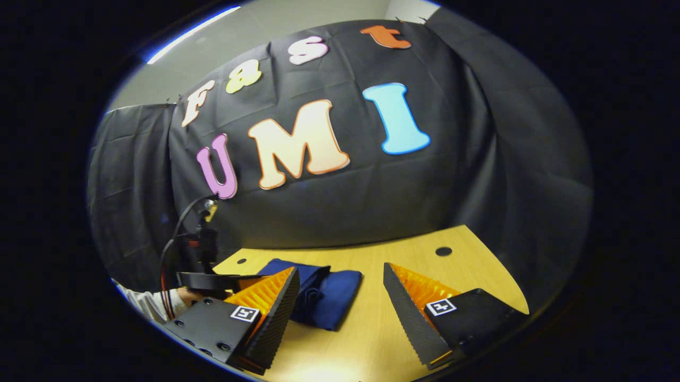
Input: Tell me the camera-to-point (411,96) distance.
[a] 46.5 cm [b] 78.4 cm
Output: a
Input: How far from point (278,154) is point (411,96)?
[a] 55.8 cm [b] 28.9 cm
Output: a
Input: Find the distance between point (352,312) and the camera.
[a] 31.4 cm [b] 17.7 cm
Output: a
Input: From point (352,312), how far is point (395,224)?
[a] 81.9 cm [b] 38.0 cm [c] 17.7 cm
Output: b
